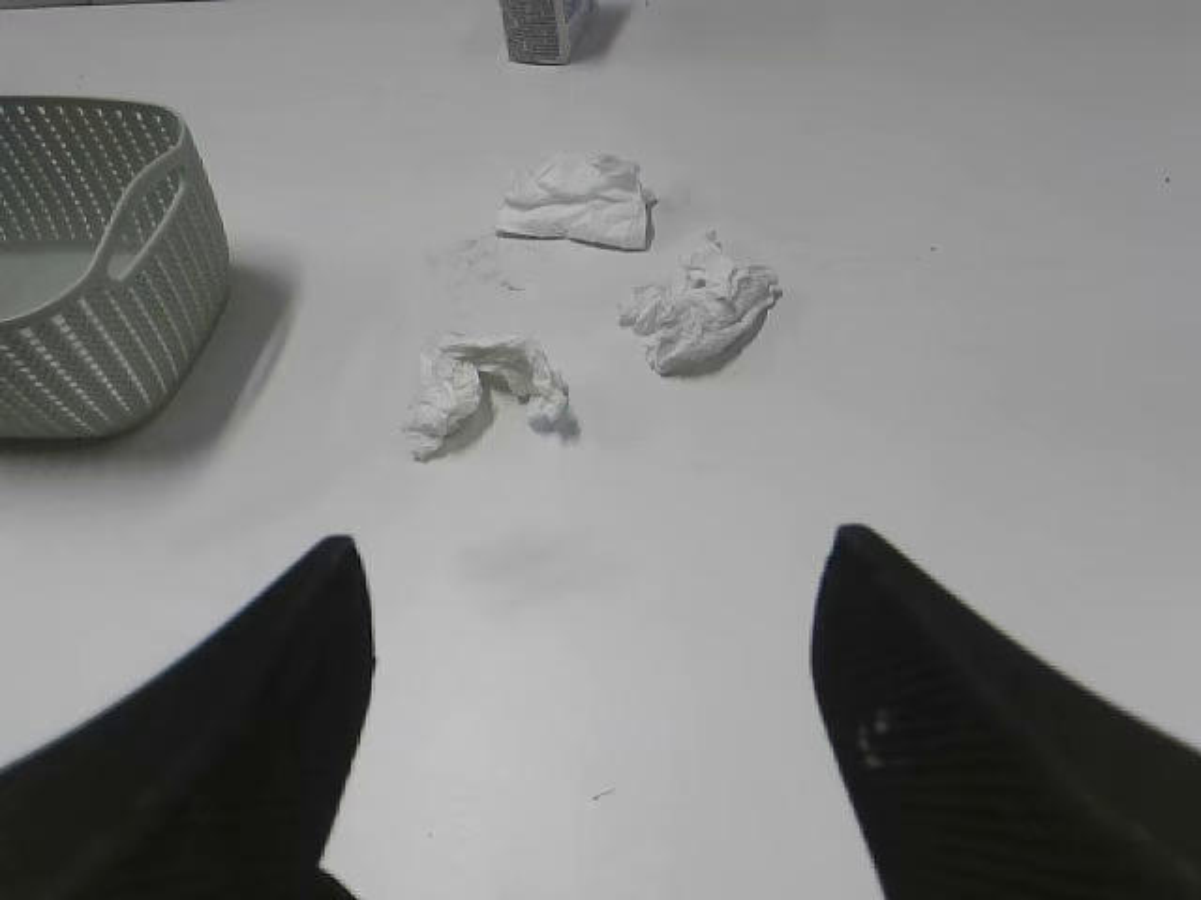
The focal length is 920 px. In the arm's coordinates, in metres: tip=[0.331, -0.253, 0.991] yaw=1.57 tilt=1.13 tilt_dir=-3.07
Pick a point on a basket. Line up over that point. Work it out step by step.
Basket: pixel (98, 336)
Spot straight below the gripper: below the image
Offset right in the image: about -0.213 m
Offset up in the image: about 0.204 m
Image right, in the arm's axes = (cos(yaw), sin(yaw)) = (cos(1.57), sin(1.57)) = (0.001, 1.000)
Image up, in the arm's axes = (-sin(yaw), cos(yaw)) = (-1.000, 0.001)
Move = offset right * image right + offset up * image up = -0.213 * (0.001, 1.000) + 0.204 * (-1.000, 0.001) = (-0.204, -0.213) m
Target = tip + move = (0.331, -0.253) + (-0.204, -0.213) = (0.127, -0.466) m
Length of the move = sqrt((-0.204)^2 + (-0.213)^2) = 0.295 m
Lined up before the move (within 0.02 m)? 0.295 >= 0.02, so no
